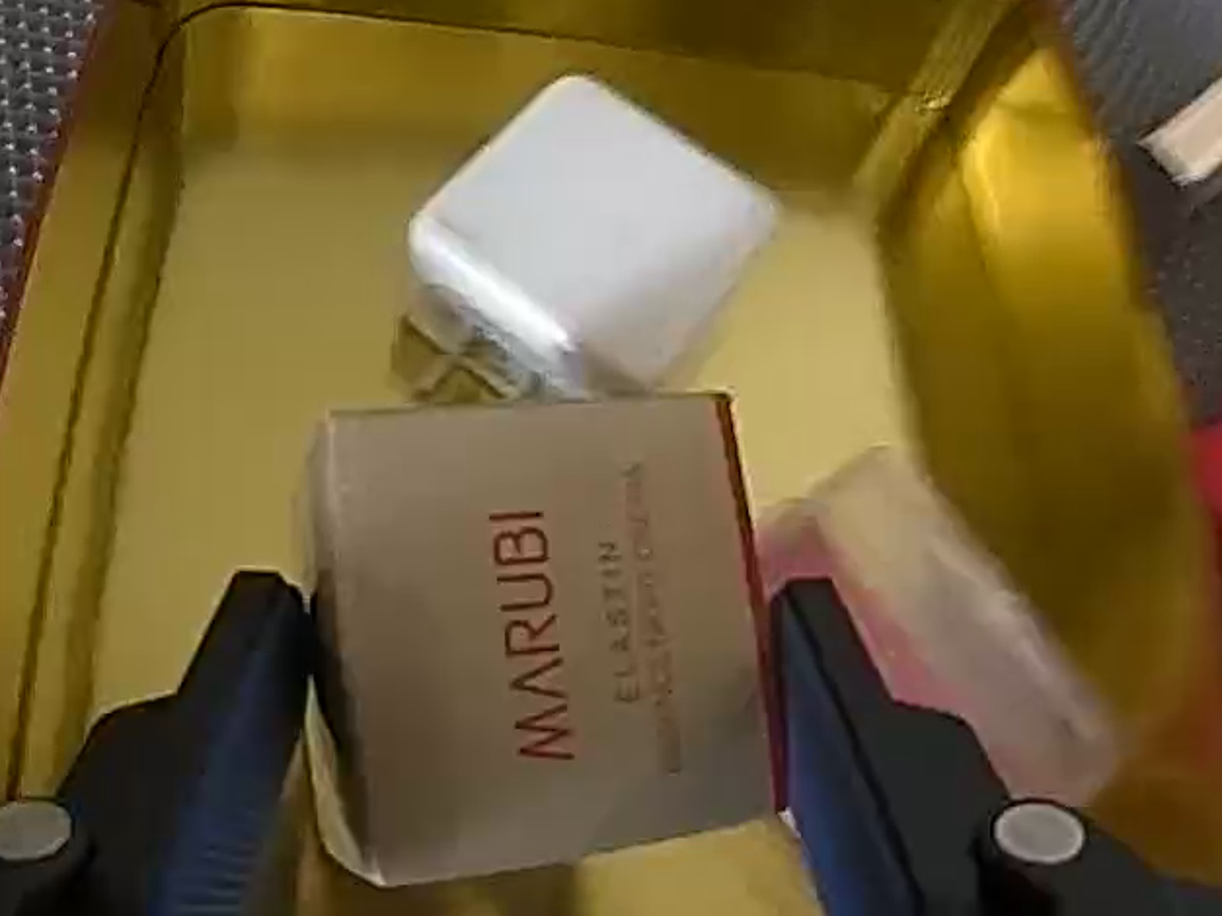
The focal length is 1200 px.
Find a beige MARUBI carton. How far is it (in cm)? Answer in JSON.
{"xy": [529, 648], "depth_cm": 11.0}
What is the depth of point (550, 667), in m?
0.11
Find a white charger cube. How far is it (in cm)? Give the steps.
Pixel: (591, 230)
Endpoints: (460, 167), (715, 328)
Span in the image = sqrt((715 - 460)**2 + (328 - 167)**2) = 302 px
Real span ~ 4.9 cm
Depth = focal length * real span / span in the image = 1200 * 4.9 / 302 = 19.5 cm
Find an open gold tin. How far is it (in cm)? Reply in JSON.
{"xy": [1016, 188], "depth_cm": 22.1}
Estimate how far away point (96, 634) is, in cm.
17.6
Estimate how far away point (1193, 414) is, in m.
0.23
